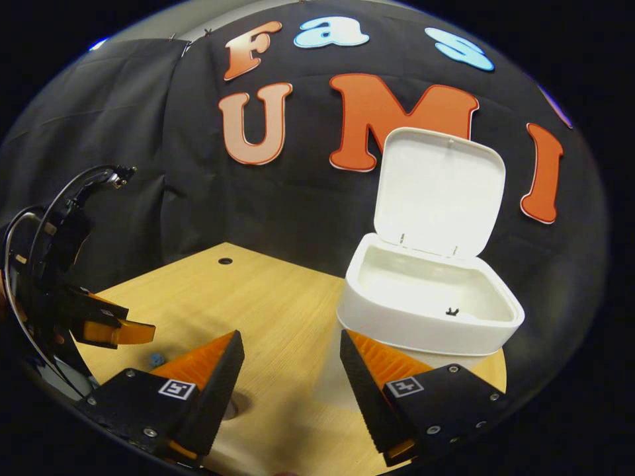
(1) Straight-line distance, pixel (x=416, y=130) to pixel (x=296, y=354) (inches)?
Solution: approximately 18 in
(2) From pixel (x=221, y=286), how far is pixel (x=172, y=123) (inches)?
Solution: approximately 29 in
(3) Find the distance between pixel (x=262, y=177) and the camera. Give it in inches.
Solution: approximately 25 in
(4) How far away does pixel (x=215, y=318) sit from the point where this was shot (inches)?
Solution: approximately 15 in
